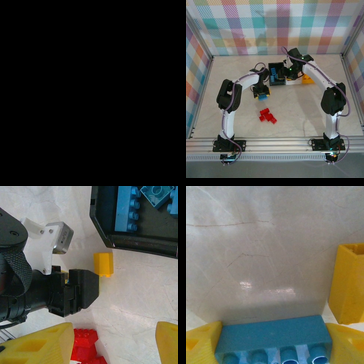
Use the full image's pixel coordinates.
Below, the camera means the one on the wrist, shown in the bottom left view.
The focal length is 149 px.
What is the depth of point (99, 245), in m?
0.276
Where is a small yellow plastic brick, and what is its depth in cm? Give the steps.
Pixel: (103, 263)
Edges: (103, 252), (103, 276)
Apparent size = 276 - 252 = 24 px
True size ≈ 4.1 cm
Depth = focal length × true size / apparent size = 149 × 4.1 / 24 = 25.5 cm
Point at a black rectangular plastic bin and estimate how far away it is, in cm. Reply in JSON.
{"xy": [144, 244], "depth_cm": 19.6}
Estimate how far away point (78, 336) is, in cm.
30.4
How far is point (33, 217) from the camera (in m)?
0.351
